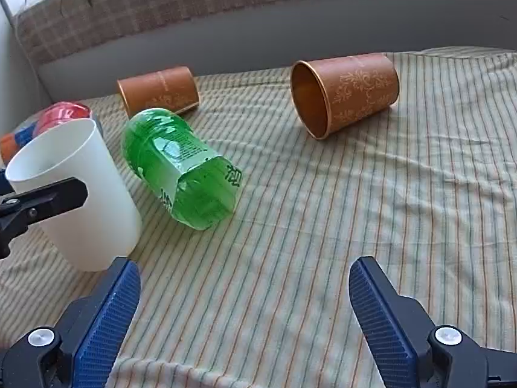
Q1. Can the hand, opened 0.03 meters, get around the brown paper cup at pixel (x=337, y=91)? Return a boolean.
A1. false

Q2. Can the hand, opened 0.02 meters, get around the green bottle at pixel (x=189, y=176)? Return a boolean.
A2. false

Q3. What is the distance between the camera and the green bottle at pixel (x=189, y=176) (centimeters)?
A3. Around 25.8 centimeters.

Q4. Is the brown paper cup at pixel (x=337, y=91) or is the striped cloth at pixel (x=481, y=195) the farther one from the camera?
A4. That's the brown paper cup.

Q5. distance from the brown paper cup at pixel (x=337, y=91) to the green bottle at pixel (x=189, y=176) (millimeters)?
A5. roughly 137 millimeters

